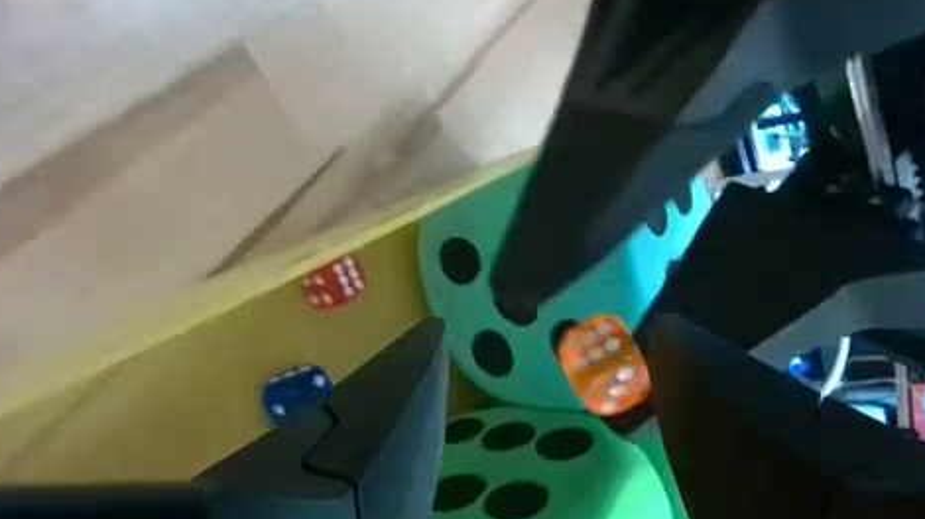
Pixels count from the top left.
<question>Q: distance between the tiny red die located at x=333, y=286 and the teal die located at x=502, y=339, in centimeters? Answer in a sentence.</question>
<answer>The vector from the tiny red die located at x=333, y=286 to the teal die located at x=502, y=339 has a length of 5.7 centimeters.</answer>
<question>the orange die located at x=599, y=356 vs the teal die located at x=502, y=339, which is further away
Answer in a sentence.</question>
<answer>Between the teal die located at x=502, y=339 and the orange die located at x=599, y=356, the one that lies farther from the camera is the teal die.</answer>
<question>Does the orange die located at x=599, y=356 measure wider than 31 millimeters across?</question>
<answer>No</answer>
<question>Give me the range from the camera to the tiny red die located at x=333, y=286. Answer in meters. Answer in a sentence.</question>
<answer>The estimated depth of the tiny red die located at x=333, y=286 from the camera is 0.194 meters.</answer>
